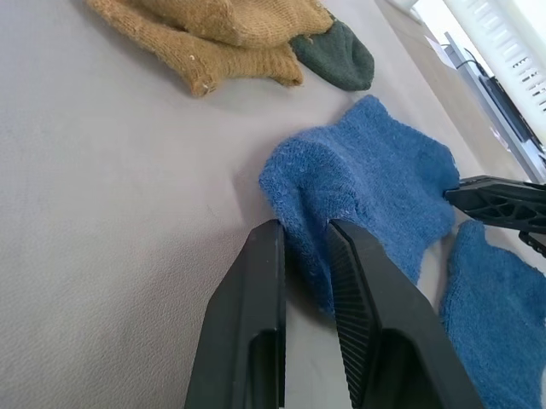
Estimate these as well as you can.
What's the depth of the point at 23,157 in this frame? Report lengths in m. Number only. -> 0.078
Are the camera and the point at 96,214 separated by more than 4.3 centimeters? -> yes
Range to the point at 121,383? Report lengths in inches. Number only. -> 2.7
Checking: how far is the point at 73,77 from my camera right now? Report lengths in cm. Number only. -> 9.6
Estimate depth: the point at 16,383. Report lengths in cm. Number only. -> 6.0
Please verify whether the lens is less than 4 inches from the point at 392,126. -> no
